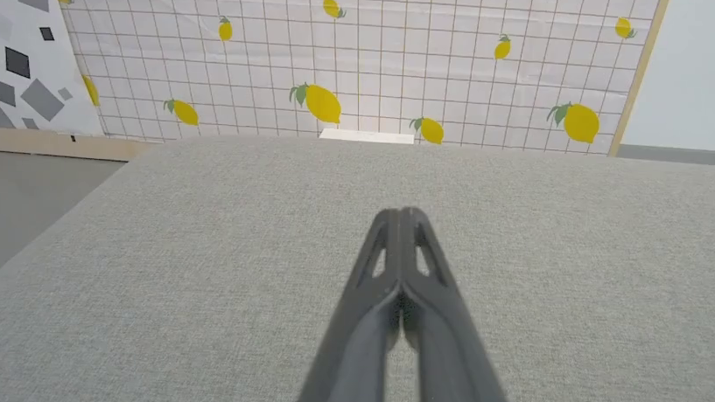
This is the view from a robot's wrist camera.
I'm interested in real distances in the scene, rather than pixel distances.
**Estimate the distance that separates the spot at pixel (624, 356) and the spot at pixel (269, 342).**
20.3 cm

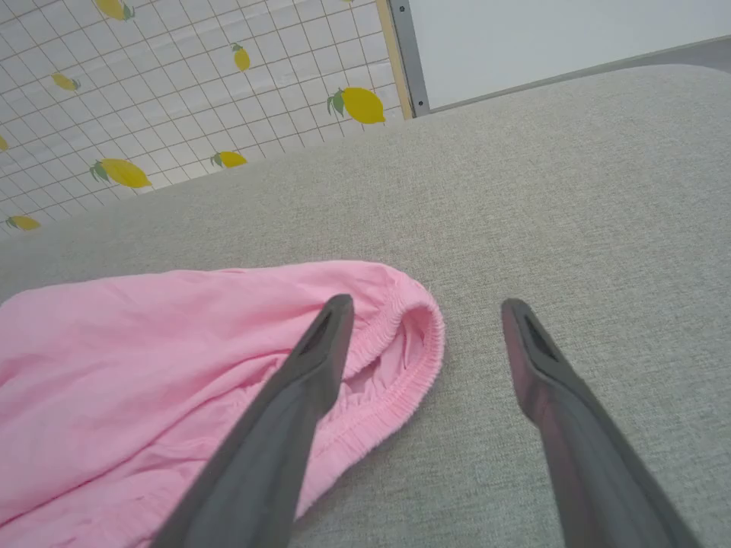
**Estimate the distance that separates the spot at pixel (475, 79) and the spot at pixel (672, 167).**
84.5 cm

